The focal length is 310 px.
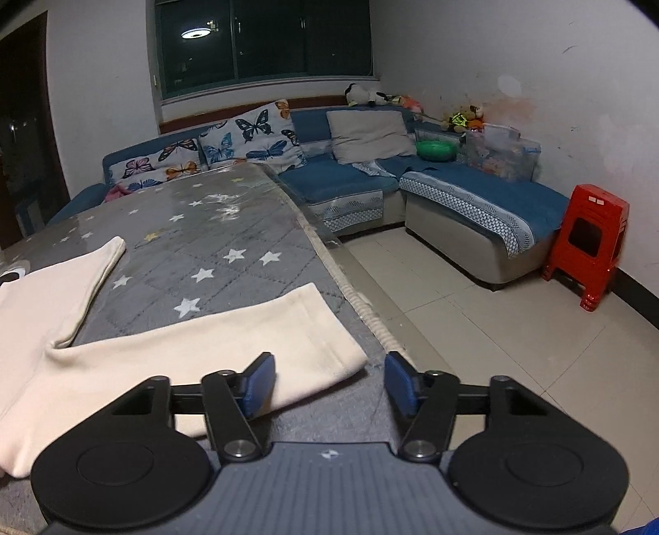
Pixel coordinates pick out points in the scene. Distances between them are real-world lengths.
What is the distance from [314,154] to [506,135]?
1.273m

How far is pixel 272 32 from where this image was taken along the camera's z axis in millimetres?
2058

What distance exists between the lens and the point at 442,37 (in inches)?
64.67

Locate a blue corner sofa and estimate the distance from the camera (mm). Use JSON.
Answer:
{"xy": [350, 181], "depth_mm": 1547}

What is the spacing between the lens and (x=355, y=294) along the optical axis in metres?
0.228

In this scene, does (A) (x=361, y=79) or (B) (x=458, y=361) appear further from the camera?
(A) (x=361, y=79)

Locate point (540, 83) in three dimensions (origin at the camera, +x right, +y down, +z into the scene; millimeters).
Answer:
(1225, -1178, 1168)

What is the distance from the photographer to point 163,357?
0.167 meters

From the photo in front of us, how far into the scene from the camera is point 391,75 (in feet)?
7.817

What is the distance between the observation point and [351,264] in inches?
10.41

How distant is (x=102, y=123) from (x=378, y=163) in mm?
1905

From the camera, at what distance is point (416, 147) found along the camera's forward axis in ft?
6.423

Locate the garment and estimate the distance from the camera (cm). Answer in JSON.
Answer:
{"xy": [197, 358], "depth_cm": 16.8}

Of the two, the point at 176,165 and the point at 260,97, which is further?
the point at 260,97

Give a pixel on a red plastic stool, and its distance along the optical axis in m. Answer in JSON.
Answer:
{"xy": [589, 243], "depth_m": 1.023}

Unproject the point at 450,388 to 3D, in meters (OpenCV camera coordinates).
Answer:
(0.036, 0.031, 0.084)

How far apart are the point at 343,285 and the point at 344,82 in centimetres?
282.8

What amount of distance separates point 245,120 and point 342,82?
4.076ft

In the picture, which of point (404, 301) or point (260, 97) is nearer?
point (404, 301)

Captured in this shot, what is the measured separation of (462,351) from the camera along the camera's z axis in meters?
1.007
